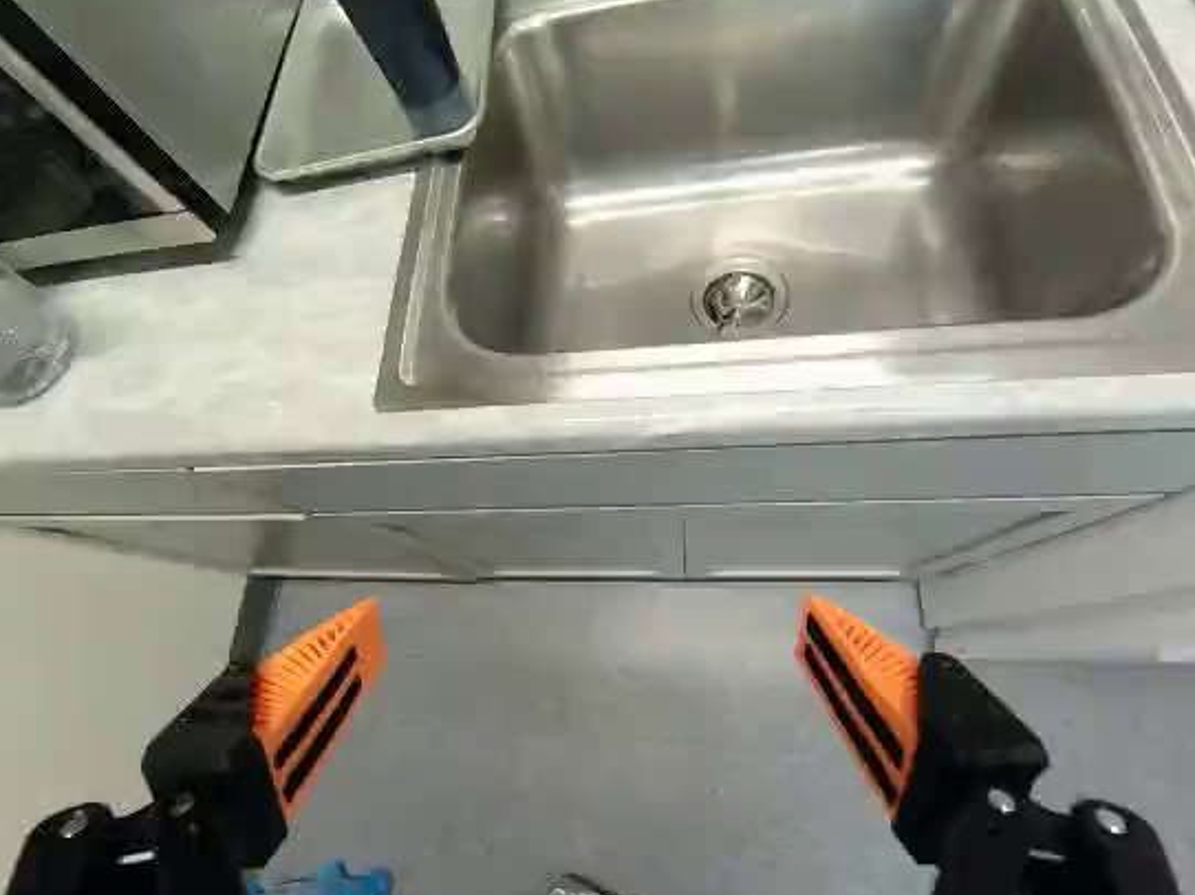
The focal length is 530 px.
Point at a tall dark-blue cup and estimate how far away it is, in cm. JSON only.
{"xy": [386, 31], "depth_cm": 34.2}
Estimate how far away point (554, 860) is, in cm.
85.0
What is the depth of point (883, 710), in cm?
12.9
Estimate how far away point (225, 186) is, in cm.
35.0
